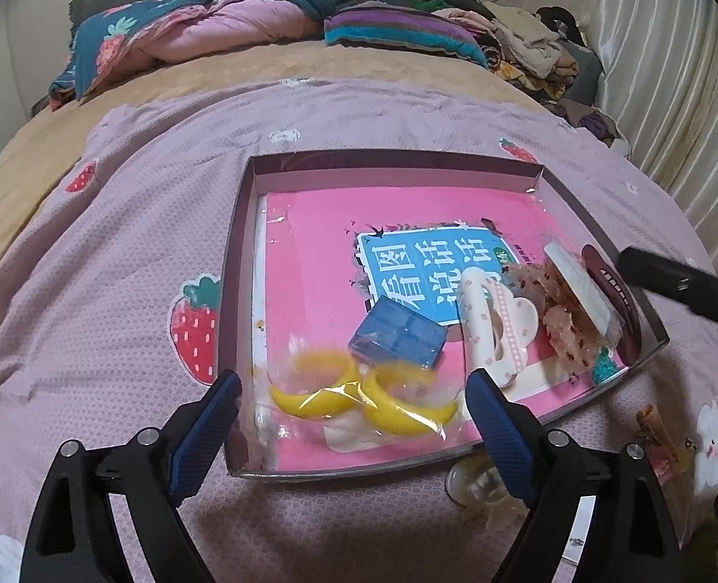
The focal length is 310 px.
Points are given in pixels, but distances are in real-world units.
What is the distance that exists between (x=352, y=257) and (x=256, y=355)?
0.093 metres

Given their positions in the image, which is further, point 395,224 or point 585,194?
point 585,194

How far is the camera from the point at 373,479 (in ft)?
0.420

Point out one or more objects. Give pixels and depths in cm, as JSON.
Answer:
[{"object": "strawberry-print bedspread", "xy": [101, 284], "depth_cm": 16.7}, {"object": "shallow pink-lined cardboard tray", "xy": [237, 295], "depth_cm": 16.1}, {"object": "small blue box", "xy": [398, 340], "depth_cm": 15.0}]

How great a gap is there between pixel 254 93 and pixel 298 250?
1.115 ft

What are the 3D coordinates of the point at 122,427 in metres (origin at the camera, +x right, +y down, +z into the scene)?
(-0.130, 0.076, 0.122)

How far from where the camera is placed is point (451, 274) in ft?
0.680

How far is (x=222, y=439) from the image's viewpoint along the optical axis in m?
0.087

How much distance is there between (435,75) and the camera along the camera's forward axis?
2.009 feet

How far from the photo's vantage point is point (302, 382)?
0.151 metres

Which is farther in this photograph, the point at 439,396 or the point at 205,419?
the point at 439,396

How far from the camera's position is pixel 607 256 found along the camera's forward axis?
0.216m

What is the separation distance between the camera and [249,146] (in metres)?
0.284

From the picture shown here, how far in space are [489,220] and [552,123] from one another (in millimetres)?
486

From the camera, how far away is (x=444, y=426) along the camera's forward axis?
132 mm

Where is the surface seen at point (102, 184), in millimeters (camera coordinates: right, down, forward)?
(-282, -119, 239)

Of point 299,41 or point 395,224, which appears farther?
point 299,41
